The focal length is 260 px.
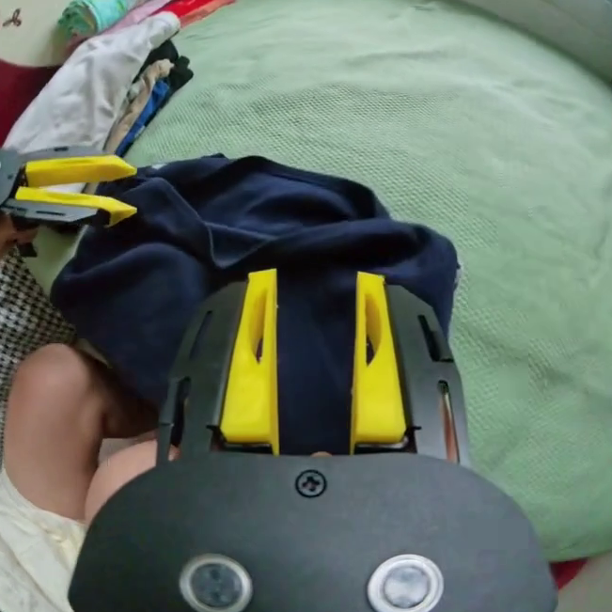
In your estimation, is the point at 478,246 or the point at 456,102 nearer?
the point at 478,246

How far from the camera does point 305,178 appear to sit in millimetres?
276

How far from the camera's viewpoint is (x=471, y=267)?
0.242m

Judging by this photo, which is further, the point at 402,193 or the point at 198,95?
the point at 198,95

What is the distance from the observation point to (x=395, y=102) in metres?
0.317

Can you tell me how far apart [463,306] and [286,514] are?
0.829 ft

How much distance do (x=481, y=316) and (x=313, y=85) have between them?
16.88 inches

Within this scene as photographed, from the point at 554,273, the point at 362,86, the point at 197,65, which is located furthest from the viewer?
the point at 197,65

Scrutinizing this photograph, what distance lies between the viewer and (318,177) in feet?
0.906

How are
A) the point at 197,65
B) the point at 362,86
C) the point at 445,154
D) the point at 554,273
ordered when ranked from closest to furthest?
the point at 554,273, the point at 445,154, the point at 362,86, the point at 197,65

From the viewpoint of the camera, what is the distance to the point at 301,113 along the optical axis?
0.330 metres

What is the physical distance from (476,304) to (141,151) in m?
0.535

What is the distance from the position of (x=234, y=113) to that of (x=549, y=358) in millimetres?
550

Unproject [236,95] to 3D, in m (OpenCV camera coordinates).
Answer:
(-0.126, -0.358, 0.356)

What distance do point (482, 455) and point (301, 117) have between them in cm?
48.6

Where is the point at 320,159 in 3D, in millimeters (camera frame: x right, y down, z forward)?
(16, -184, 298)

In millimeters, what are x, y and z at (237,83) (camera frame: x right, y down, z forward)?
(-133, -401, 366)

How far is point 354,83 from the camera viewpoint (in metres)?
0.336

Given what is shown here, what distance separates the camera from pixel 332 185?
0.873 feet

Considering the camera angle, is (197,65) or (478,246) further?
(197,65)

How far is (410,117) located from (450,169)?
0.117m

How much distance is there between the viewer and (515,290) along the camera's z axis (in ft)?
0.753

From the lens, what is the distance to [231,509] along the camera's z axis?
0.045m
